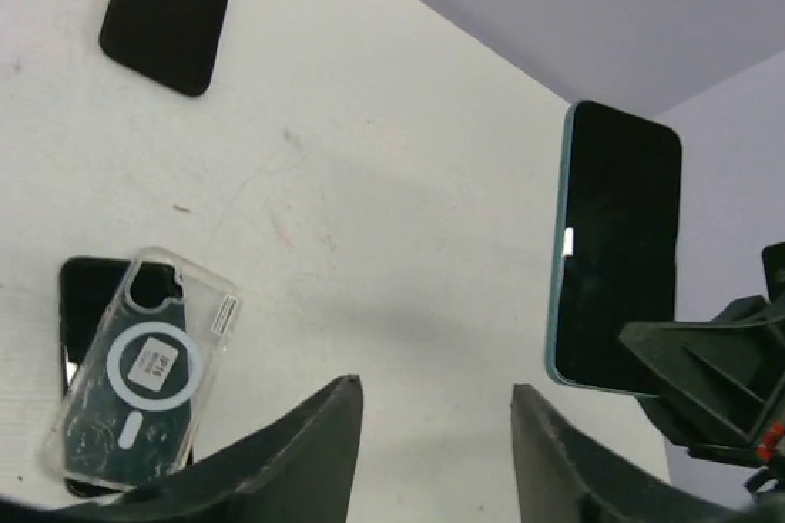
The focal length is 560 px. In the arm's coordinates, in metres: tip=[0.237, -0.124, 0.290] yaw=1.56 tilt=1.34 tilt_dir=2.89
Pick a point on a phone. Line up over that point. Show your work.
Phone: at (619, 204)
Going straight down, the gripper lands at: (125, 466)
Gap right in the picture ≈ 0.133 m
Gap up in the picture ≈ 0.124 m
Picture right, in the arm's axes = (cos(yaw), sin(yaw)) = (cos(1.56), sin(1.56)) = (0.011, 1.000)
Picture up, in the arm's axes = (-sin(yaw), cos(yaw)) = (-1.000, 0.011)
Move = gap right * picture right + gap up * picture up = 0.133 * (0.011, 1.000) + 0.124 * (-1.000, 0.011) = (-0.123, 0.134) m
Target = tip + move = (0.237, -0.124) + (-0.123, 0.134) = (0.114, 0.010) m
Length of the move = sqrt((-0.123)^2 + 0.134^2) = 0.182 m
Lined up already (within 0.02 m)? 0.182 >= 0.02, so no
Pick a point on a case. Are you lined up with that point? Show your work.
Case: at (124, 425)
Going straight down, the gripper lands at: (125, 466)
Gap right in the picture ≈ -0.006 m
Gap up in the picture ≈ 0.024 m
Picture right, in the arm's axes = (cos(yaw), sin(yaw)) = (cos(1.56), sin(1.56)) = (0.011, 1.000)
Picture up, in the arm's axes = (-sin(yaw), cos(yaw)) = (-1.000, 0.011)
Move = gap right * picture right + gap up * picture up = -0.006 * (0.011, 1.000) + 0.024 * (-1.000, 0.011) = (-0.024, -0.006) m
Target = tip + move = (0.237, -0.124) + (-0.024, -0.006) = (0.213, -0.130) m
Length of the move = sqrt((-0.024)^2 + (-0.006)^2) = 0.025 m
Lined up (within 0.02 m)? 0.025 >= 0.02, so no
